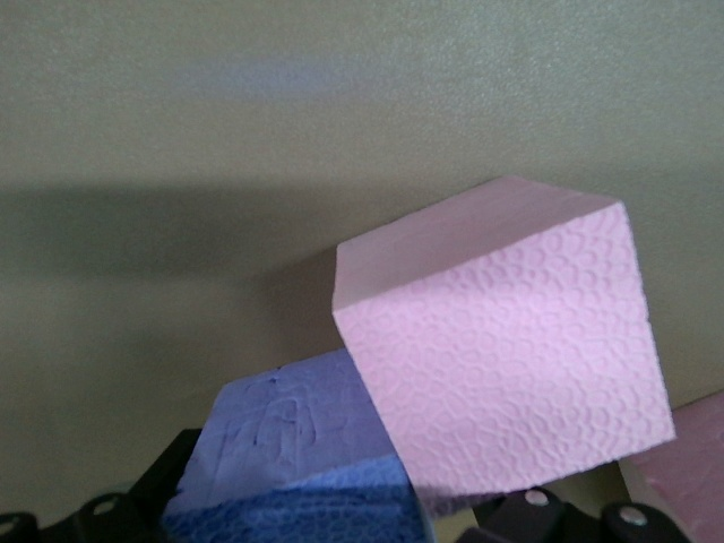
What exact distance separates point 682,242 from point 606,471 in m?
0.095

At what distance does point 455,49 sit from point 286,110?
5.3cm

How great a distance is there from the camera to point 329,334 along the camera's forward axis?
0.500ft

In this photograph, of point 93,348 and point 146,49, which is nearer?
point 146,49

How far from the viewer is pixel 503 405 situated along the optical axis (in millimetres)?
95

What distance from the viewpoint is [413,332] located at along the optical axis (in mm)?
90

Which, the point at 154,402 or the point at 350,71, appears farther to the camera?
the point at 154,402

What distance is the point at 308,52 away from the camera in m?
0.126

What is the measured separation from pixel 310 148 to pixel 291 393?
76 mm

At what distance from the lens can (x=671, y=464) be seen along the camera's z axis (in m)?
0.163

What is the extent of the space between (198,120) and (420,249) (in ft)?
0.259

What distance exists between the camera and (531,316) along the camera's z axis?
0.089 m

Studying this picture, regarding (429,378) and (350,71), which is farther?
(350,71)

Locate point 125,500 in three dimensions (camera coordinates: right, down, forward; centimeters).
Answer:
(-5.8, 5.5, 10.5)

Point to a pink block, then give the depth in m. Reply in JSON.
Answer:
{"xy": [509, 338], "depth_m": 0.091}

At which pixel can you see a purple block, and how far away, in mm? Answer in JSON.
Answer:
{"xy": [294, 453], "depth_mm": 111}

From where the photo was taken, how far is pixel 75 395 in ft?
0.510

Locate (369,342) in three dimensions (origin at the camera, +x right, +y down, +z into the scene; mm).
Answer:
(1, 14, 90)

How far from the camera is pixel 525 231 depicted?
88 mm
